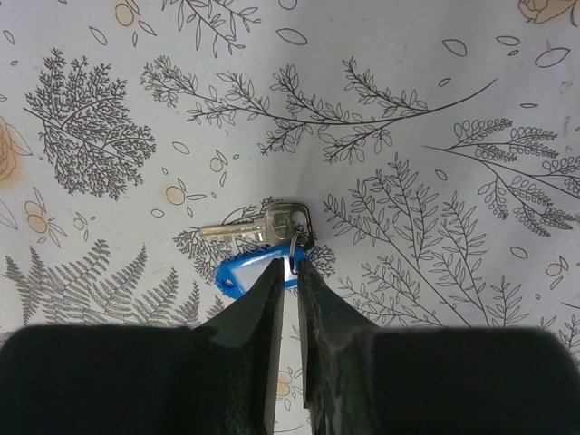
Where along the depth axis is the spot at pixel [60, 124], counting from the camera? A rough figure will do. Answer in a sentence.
I'd estimate 15 cm.

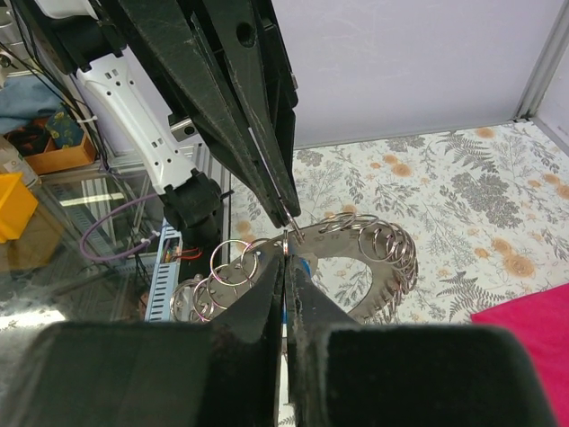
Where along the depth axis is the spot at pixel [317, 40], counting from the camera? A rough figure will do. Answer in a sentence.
I'd estimate 71 cm.

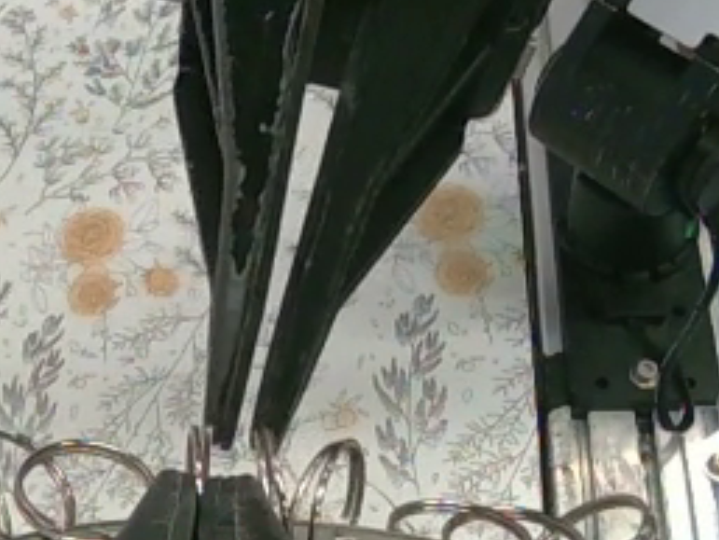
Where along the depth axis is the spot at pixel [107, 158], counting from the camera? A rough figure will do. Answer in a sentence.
I'd estimate 66 cm.

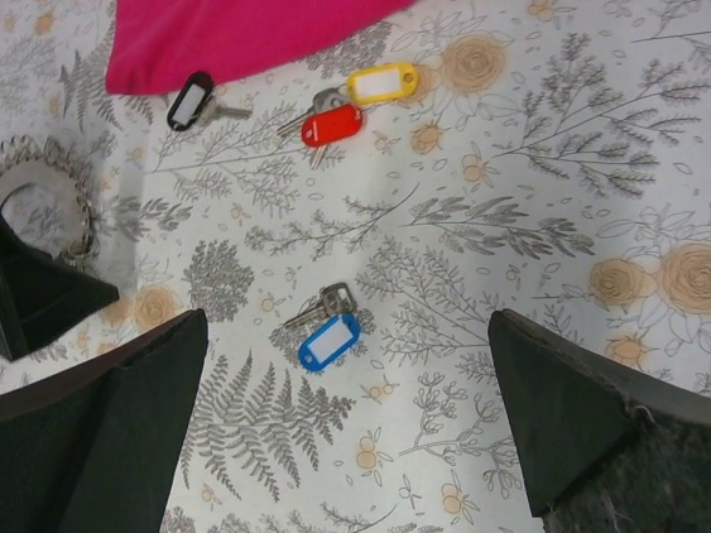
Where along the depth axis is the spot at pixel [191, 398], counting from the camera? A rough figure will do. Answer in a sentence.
I'd estimate 14 cm.

